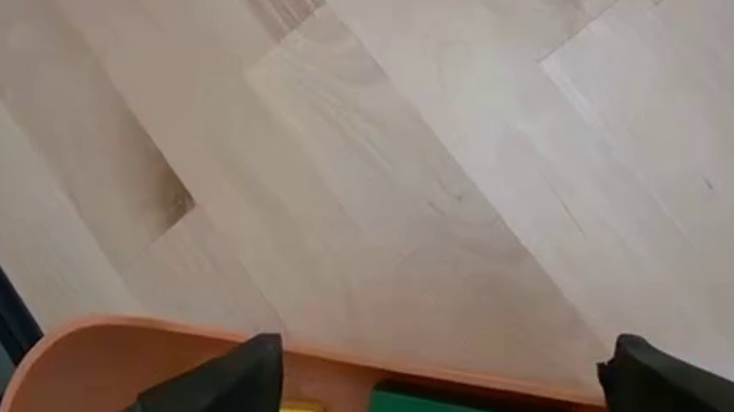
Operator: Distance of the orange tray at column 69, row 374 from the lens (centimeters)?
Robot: 17.2
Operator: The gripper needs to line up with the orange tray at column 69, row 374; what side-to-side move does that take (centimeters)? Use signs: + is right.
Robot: -11.0
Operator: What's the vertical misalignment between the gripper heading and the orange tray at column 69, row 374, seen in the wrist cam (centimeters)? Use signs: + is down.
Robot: 3.8
